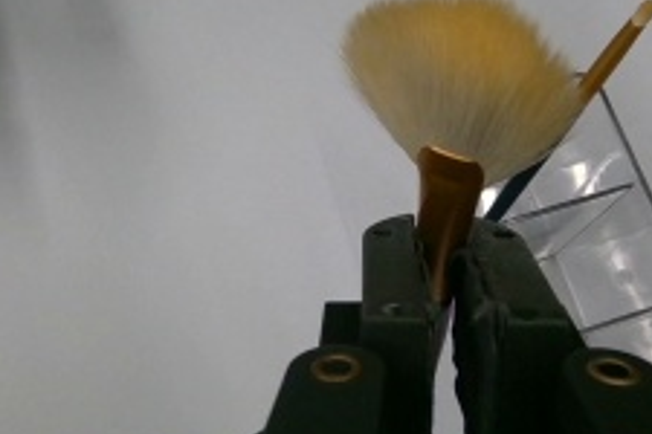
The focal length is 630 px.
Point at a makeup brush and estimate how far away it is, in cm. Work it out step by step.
Pixel: (462, 79)
Opposite edges: (407, 151), (573, 90)
Size in pixels = √((573 - 407)² + (151 - 90)²) = 177 px
Actual size ≈ 2.8 cm
Depth = focal length · actual size / size in pixels = 630 · 2.8 / 177 = 10.0 cm
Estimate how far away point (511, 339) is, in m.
0.075
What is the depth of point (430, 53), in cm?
9.8
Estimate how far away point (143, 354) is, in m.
0.289
